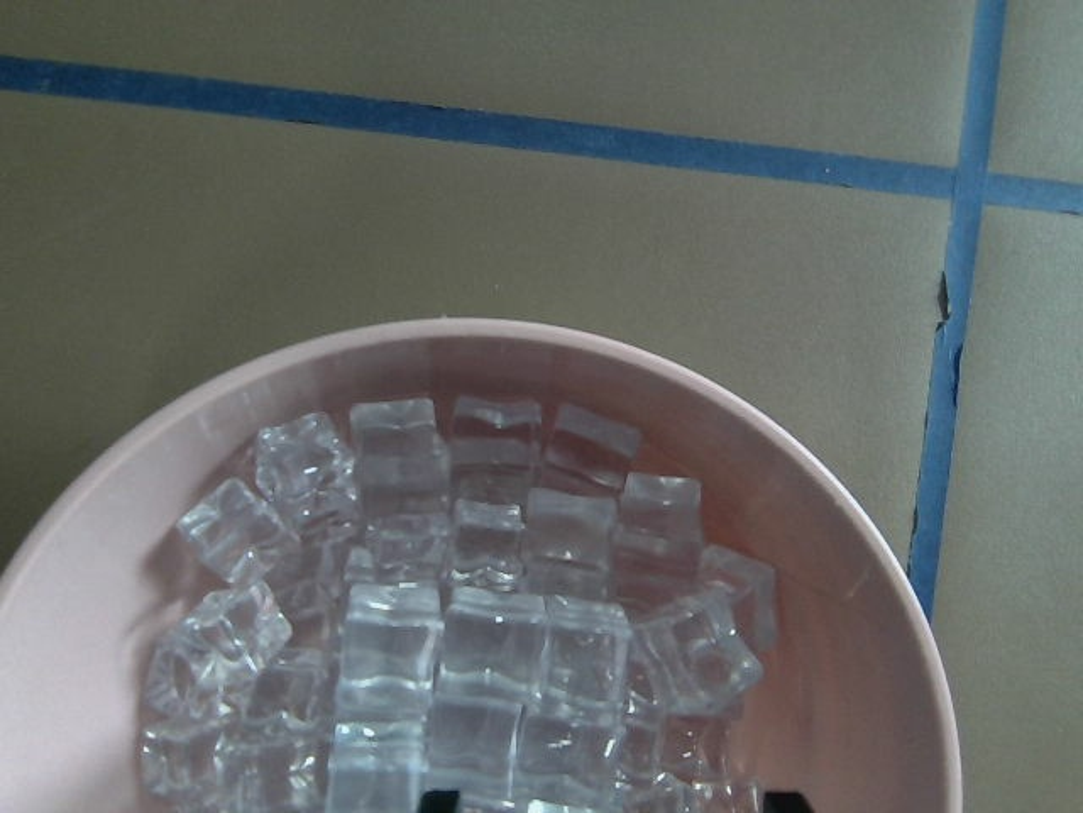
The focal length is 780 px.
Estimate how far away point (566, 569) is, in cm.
19.8
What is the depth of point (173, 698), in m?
0.20
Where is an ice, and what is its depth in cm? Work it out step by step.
Location: (239, 537)
Edges: (205, 497), (266, 569)
Apparent size = sqrt((266 - 205)^2 + (569 - 497)^2) = 94 px
Actual size ≈ 2.3 cm
Distance = focal length * actual size / apparent size = 780 * 2.3 / 94 = 19.1 cm
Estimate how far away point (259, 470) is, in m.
0.19
